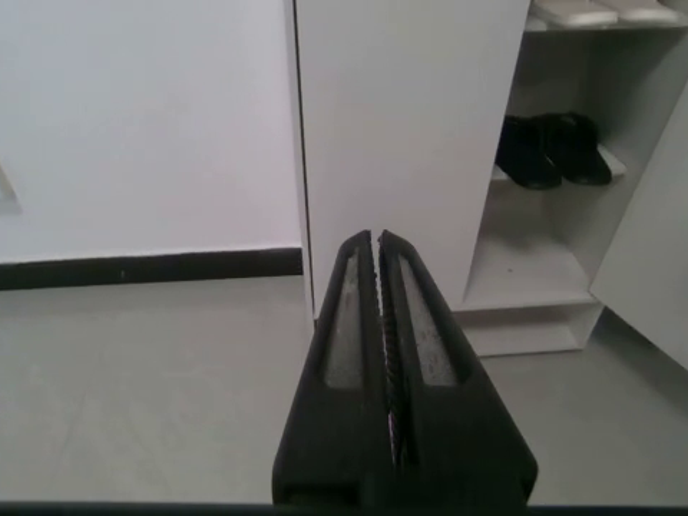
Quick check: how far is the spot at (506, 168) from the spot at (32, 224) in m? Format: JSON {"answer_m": 0.817}
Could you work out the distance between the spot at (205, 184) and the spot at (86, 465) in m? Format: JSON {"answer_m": 0.477}
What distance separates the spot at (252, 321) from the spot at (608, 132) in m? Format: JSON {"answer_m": 0.660}
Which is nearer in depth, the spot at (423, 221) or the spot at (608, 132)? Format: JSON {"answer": "spot at (423, 221)"}
